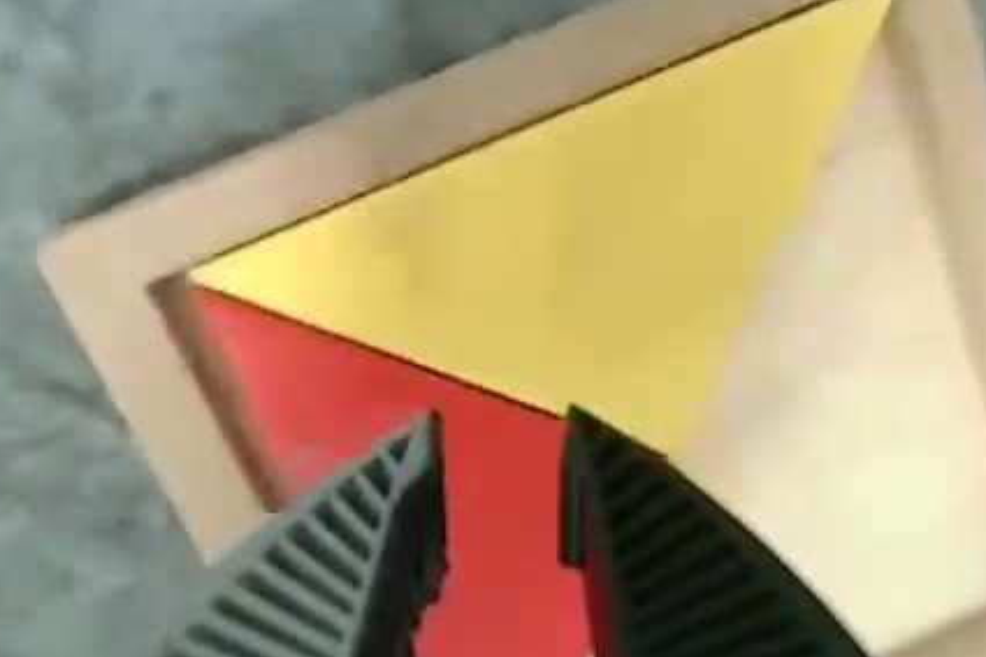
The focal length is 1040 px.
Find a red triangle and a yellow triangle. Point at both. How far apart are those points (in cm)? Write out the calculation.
Red triangle: pixel (502, 641), depth ≈ 14.8 cm
Yellow triangle: pixel (581, 258), depth ≈ 13.4 cm
Offset in the image plane ≈ 5.4 cm
Depth offset = 14.8 − 13.4 = 1.4 cm
Total distance = √(offset in the image plane² + depth offset²) = √(5.4² + 1.4²) = 5.6 cm
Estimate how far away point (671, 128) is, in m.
0.130
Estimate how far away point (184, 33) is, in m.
0.130
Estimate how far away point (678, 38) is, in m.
0.129
